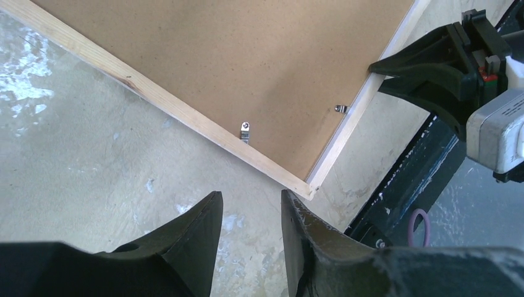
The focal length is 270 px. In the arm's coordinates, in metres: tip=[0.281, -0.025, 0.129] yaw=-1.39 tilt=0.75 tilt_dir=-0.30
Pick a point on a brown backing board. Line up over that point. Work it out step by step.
Brown backing board: pixel (262, 61)
Spot straight below the gripper: (207, 156)
Offset right in the image ≈ 0.057 m
Offset up in the image ≈ 0.090 m
Image right, in the arm's axes = (cos(yaw), sin(yaw)) = (cos(-1.39), sin(-1.39)) = (0.180, -0.984)
Image up, in the arm's axes = (-sin(yaw), cos(yaw)) = (0.984, 0.180)
Move = offset right × image right + offset up × image up = 0.057 × (0.180, -0.984) + 0.090 × (0.984, 0.180) = (0.099, -0.040) m
Goal = tip + move = (0.281, -0.025) + (0.099, -0.040) = (0.380, -0.065) m
Length of the move = √(0.099² + (-0.040)²) = 0.107 m
Lined up already (within 0.02 m)? 0.107 ≥ 0.02, so no
